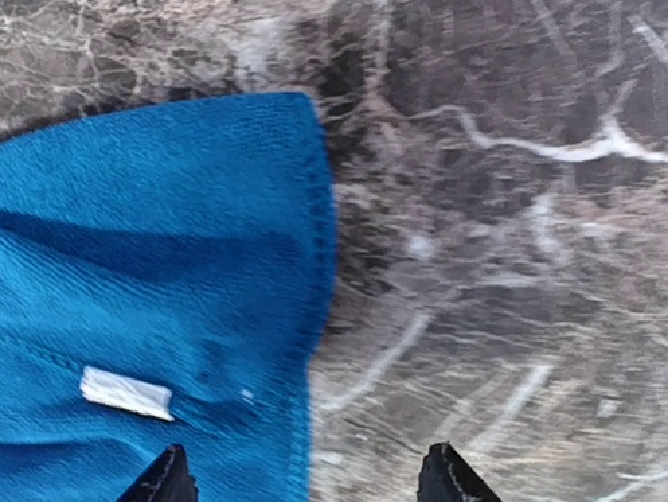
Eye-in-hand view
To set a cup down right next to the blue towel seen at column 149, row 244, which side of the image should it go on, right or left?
Left
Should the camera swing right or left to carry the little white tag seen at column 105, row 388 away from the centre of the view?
Right
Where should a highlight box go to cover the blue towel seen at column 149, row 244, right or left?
Left
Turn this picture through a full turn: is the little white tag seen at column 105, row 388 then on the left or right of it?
Left
